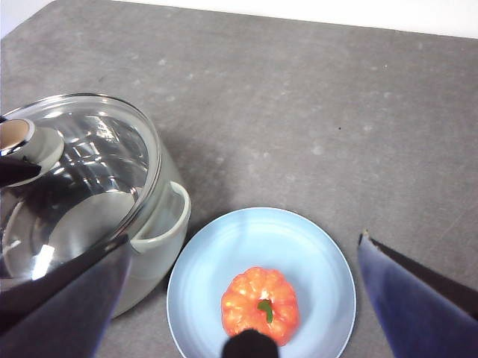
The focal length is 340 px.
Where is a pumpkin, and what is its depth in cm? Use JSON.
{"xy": [261, 302], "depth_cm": 31.7}
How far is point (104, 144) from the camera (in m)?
0.427
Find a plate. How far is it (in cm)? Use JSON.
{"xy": [225, 254], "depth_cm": 41.0}
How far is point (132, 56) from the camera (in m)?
0.686
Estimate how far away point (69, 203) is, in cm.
44.1
